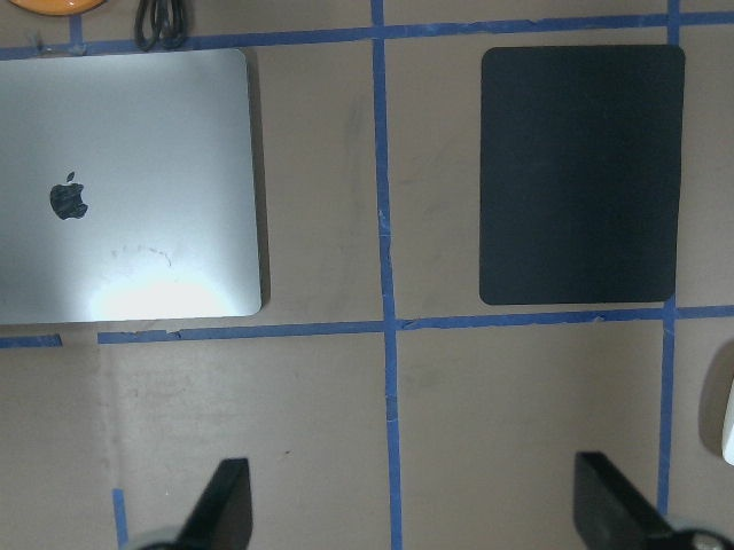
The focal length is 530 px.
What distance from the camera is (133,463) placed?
1.544ft

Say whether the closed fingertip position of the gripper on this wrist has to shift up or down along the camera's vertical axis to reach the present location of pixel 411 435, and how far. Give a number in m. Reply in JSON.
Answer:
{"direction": "down", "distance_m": 0.084}

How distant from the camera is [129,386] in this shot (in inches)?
18.19

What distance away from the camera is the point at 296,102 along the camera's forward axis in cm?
43.3

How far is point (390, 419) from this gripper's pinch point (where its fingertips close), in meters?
0.314

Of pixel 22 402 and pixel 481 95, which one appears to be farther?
pixel 22 402

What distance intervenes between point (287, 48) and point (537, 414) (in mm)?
372

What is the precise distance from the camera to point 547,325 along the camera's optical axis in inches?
17.92

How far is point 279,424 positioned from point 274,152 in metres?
0.233

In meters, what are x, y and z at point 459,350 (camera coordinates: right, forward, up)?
(0.077, 0.458, -0.064)

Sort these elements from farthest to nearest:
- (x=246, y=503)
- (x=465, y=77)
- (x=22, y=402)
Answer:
(x=22, y=402) → (x=465, y=77) → (x=246, y=503)

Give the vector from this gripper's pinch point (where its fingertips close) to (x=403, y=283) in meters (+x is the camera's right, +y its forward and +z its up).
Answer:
(0.017, 0.291, 0.050)

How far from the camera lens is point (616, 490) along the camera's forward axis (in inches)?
4.81

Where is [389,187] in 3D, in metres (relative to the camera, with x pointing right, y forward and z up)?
(0.016, 0.441, 0.073)

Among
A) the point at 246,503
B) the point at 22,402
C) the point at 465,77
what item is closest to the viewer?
the point at 246,503

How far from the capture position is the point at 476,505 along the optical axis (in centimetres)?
47.6

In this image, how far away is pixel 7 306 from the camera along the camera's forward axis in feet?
1.463

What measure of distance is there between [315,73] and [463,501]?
0.389 metres

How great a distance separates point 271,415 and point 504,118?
31.8cm

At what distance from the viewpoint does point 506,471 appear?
1.548ft

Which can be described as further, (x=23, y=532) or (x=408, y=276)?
(x=23, y=532)

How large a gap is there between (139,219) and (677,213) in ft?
1.459

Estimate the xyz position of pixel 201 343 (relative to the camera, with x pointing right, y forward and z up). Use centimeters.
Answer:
(-14.4, 45.7, -5.8)

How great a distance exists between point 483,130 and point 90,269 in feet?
1.131

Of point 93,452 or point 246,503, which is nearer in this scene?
point 246,503

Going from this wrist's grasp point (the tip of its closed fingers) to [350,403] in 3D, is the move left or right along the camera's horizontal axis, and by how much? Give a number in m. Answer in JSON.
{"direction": "left", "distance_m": 0.028}

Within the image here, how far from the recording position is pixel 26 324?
454mm
